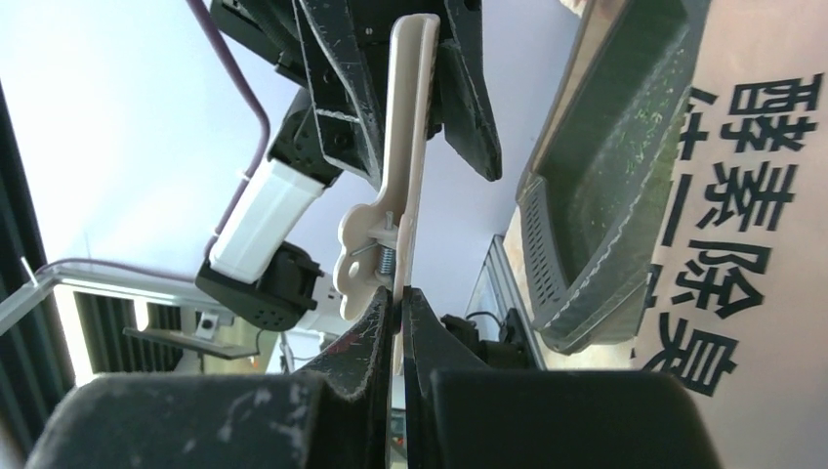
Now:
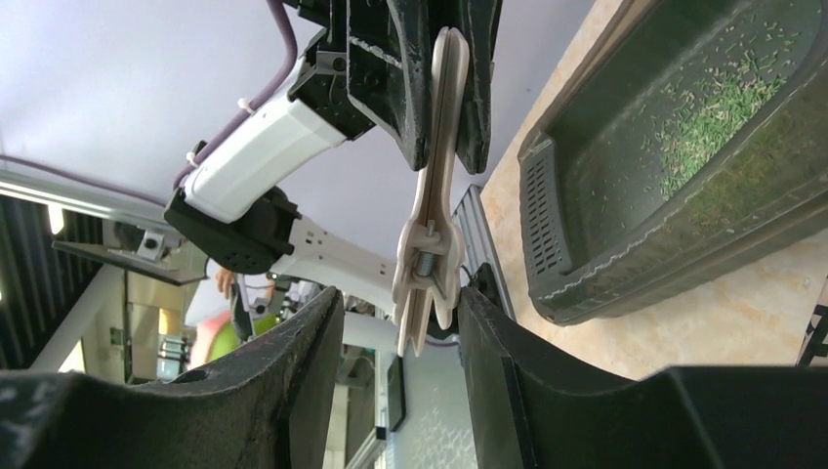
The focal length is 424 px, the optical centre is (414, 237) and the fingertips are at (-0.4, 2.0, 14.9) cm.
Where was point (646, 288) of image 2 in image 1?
[626, 303]
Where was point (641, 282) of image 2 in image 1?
[620, 296]
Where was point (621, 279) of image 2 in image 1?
[603, 297]
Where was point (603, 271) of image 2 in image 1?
[586, 290]
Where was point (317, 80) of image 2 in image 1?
[284, 138]
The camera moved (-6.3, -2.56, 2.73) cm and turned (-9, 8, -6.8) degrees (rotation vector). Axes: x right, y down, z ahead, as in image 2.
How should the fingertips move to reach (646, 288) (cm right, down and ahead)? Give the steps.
Same point in image 1: (626, 303)
Lens distortion: small
Without the rotation = (626, 303) rotated by (9, -8, 6.8) degrees = (549, 254)
Shift in x = 549 - 646 = -97 px
Pixels from centre = 549 - 414 = 135 px
Depth = (focal length * move right - pixels from centre * move ahead) / shift = (424 * (-6.3) - 135 * 2.73) / (-97) = (-2671.2 - 368.55) / (-97) = -3039.75 / (-97) = 31.3 cm
Right of the camera ≈ 17.4 cm
Down from the camera ≈ 3.8 cm
From the fingertips = (right, down, depth) - fingertips = (17.4, 3.8, 31.3) - (-0.4, 2.0, 14.9) = (17.8, 1.8, 16.4) cm
Would closing now pinch that exact spot? no
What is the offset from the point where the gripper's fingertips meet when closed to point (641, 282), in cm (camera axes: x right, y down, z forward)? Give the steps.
Same point in image 1: (620, 296)
Lens distortion: small
Without the rotation = (620, 296) rotated by (9, -8, 6.8) degrees = (545, 247)
Shift in x = 545 - 641 = -96 px
Pixels from centre = 545 - 414 = 131 px
Depth = (focal length * move right - pixels from centre * move ahead) / shift = (424 * (-6.3) - 131 * 2.73) / (-96) = (-2671.2 - 357.63) / (-96) = -3028.83 / (-96) = 31.6 cm
Right of the camera ≈ 17.1 cm
Down from the camera ≈ 3.4 cm
From the fingertips = (right, down, depth) - fingertips = (17.1, 3.4, 31.6) - (-0.4, 2.0, 14.9) = (17.5, 1.4, 16.7) cm
Would closing now pinch that exact spot? no
